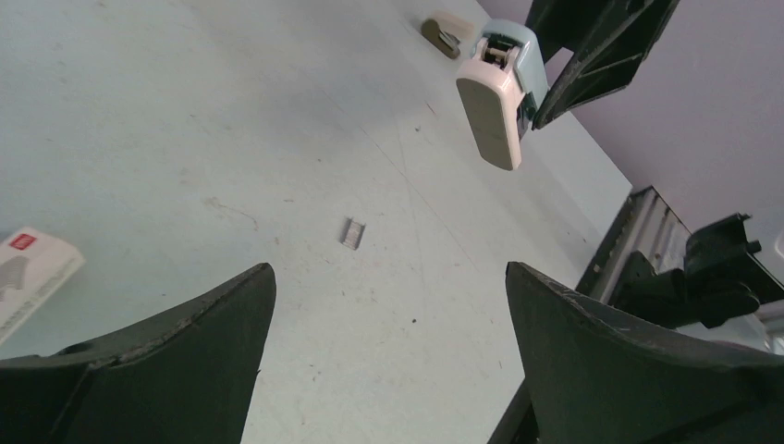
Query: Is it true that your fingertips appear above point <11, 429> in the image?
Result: yes
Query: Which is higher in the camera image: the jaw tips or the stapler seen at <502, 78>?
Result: the stapler seen at <502, 78>
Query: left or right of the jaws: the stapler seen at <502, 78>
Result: right
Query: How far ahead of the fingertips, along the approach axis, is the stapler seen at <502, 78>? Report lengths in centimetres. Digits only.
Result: 9.4
